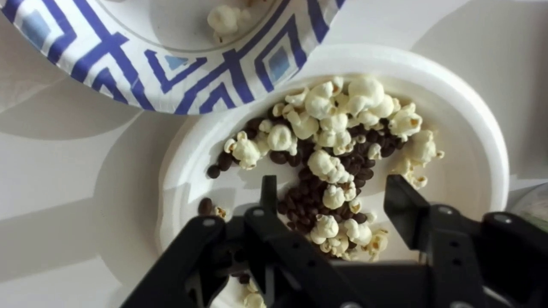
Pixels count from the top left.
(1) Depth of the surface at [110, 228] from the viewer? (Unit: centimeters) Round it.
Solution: 21
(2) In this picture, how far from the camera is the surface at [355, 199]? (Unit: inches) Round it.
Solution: 8
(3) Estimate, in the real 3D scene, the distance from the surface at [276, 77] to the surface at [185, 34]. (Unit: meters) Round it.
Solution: 0.06
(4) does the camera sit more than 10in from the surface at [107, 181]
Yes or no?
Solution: no
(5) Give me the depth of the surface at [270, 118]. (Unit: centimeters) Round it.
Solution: 18
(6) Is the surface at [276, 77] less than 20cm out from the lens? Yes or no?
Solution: yes
